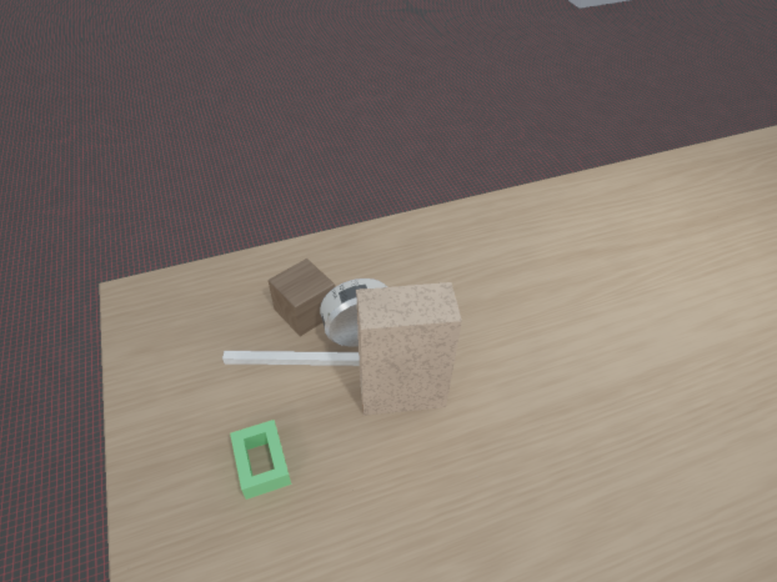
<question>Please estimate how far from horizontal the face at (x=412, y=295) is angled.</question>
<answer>0 degrees</answer>
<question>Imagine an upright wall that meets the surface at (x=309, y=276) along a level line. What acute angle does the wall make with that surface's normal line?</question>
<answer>0 degrees</answer>
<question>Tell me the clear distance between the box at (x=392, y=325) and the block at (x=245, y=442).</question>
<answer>91 mm</answer>
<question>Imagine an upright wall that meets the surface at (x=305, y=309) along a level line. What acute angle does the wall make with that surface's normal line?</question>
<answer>89 degrees</answer>
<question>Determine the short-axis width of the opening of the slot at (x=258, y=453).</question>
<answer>22 mm</answer>
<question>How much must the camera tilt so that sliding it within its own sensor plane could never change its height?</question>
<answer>42 degrees</answer>
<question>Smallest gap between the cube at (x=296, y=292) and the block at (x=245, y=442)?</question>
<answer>124 mm</answer>
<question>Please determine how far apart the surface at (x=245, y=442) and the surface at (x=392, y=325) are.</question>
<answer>203 mm</answer>
